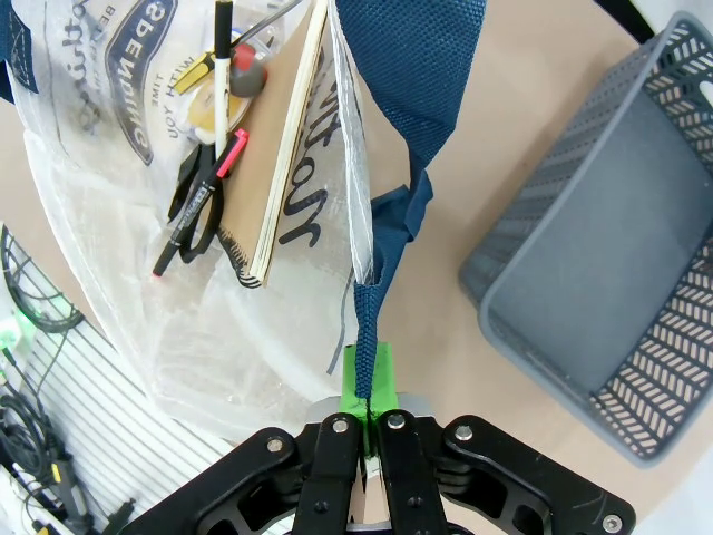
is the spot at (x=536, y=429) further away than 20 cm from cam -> yes
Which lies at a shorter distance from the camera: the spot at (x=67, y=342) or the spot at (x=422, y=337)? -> It looks like the spot at (x=422, y=337) is nearer.
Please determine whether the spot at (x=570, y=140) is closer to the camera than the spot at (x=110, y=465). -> yes
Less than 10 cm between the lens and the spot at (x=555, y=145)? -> no
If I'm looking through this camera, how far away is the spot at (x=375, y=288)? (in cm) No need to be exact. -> It's 12 cm away.
